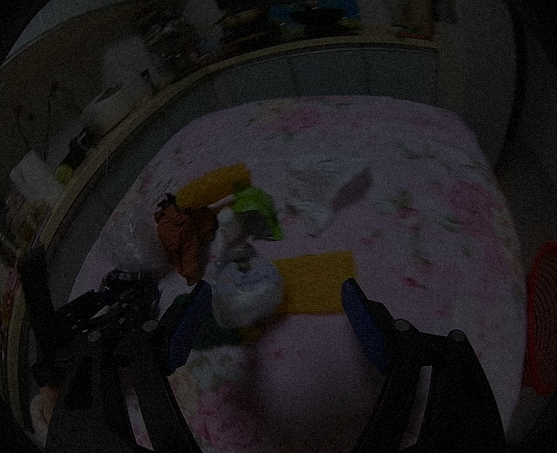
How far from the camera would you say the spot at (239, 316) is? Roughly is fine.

0.13 metres

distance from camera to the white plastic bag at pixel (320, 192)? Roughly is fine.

0.20 metres

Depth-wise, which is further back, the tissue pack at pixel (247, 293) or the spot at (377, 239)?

the spot at (377, 239)

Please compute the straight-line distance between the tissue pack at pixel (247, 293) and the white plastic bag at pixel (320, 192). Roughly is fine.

0.12 metres

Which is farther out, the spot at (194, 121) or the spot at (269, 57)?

the spot at (269, 57)

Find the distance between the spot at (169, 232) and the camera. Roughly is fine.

0.20 metres

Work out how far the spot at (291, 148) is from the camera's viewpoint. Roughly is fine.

0.29 metres

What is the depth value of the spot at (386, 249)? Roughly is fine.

0.17 metres

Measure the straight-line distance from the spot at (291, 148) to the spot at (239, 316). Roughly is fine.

0.24 metres

